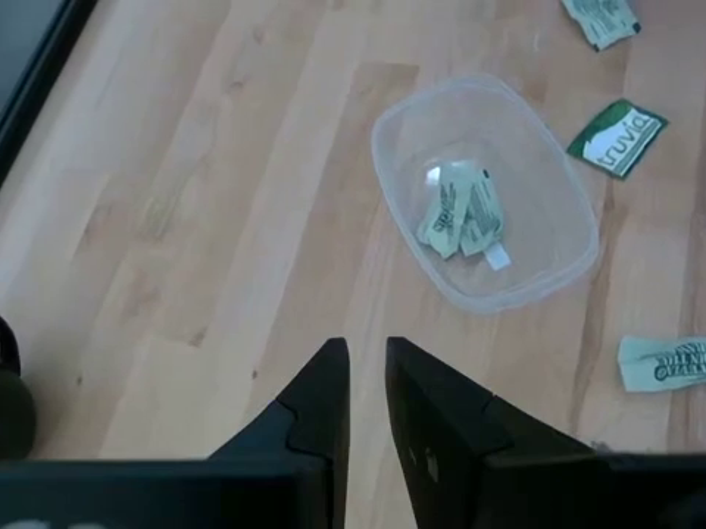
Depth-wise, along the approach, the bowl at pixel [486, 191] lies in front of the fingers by 0.218 meters.
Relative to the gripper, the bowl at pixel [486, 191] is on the right.
